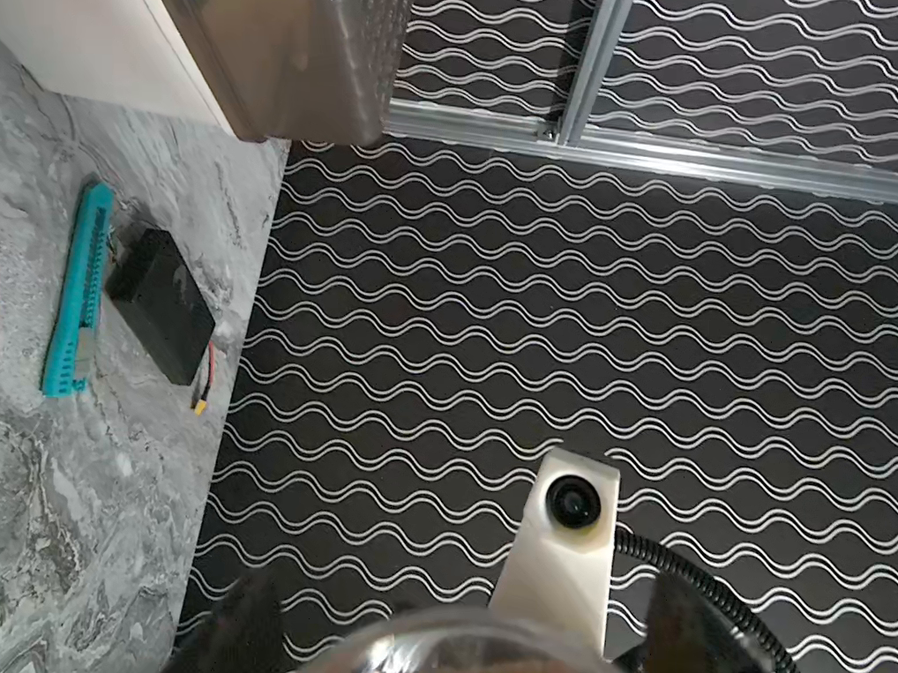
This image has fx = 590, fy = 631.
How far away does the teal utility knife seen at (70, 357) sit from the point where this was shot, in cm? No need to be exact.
41 centimeters or so.
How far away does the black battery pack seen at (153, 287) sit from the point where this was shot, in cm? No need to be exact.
48 centimeters or so.
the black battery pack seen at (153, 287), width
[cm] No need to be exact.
My estimate is 7 centimeters.
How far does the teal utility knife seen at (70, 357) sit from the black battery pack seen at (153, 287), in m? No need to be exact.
Just about 0.08 meters.
